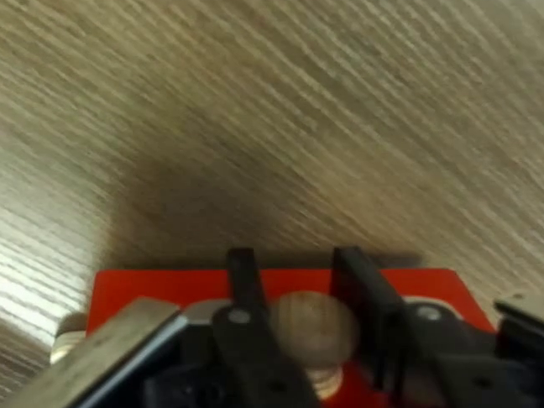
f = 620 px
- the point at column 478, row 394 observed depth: 0.098 meters.
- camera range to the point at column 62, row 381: 0.101 meters.
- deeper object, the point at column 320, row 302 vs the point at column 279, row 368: The point at column 320, row 302.
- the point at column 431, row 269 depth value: 0.221 meters.
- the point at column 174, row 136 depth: 0.186 meters.
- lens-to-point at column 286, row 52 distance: 0.178 meters.
